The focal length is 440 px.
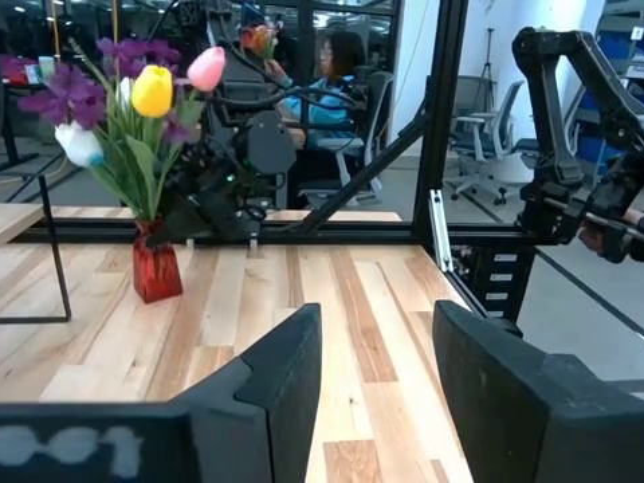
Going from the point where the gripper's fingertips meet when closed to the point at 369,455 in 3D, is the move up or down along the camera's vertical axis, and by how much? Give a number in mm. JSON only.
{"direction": "down", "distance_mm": 164}

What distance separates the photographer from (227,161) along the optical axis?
1.734 feet

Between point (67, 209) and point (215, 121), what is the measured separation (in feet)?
1.709

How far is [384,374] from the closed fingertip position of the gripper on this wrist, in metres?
0.381

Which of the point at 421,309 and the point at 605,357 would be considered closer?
the point at 421,309

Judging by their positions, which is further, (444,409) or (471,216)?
(471,216)

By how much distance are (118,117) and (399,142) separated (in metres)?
0.440

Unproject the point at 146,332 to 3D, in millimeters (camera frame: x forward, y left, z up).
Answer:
(522, 207, -107)

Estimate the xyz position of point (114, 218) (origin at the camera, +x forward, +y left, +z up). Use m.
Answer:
(0.812, 0.379, 0.043)

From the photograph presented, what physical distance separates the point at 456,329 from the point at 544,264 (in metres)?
3.120

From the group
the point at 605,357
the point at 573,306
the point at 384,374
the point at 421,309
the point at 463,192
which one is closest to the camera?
the point at 384,374

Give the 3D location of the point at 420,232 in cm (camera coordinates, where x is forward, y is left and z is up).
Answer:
(79.5, -18.2, 1.6)

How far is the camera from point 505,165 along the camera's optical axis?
381.1 cm

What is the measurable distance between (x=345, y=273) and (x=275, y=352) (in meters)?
0.616

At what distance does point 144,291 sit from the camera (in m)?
0.577

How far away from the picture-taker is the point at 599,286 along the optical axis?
8.368 feet

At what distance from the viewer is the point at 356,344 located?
51.5 centimetres

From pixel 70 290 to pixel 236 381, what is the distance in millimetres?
628

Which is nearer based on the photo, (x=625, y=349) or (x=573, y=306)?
(x=625, y=349)

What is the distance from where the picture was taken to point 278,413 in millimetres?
61

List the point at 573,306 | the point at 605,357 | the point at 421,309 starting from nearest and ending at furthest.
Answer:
the point at 421,309 < the point at 605,357 < the point at 573,306

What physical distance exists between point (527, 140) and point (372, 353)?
3.738 meters

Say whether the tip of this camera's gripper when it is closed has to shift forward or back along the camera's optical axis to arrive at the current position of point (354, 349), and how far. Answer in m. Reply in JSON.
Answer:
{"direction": "forward", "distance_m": 0.398}

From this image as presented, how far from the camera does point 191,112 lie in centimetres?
48.4

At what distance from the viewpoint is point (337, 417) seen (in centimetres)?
40.8

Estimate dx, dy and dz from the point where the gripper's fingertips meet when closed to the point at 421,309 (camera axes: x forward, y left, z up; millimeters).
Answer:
(489, -124, -74)

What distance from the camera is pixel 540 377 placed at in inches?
2.52
